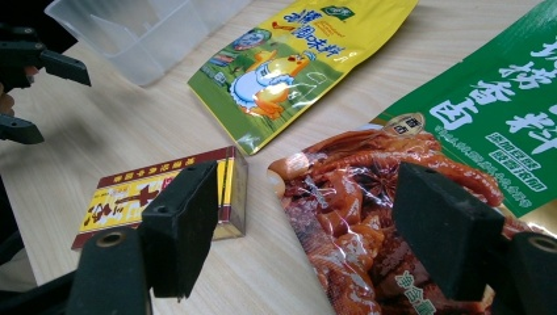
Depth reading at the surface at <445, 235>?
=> approx. 7.3 centimeters
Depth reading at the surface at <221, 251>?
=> approx. 18.2 centimeters
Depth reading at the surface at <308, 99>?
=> approx. 22.1 centimeters
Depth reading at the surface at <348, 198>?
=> approx. 16.2 centimeters
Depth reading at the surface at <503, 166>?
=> approx. 14.5 centimeters
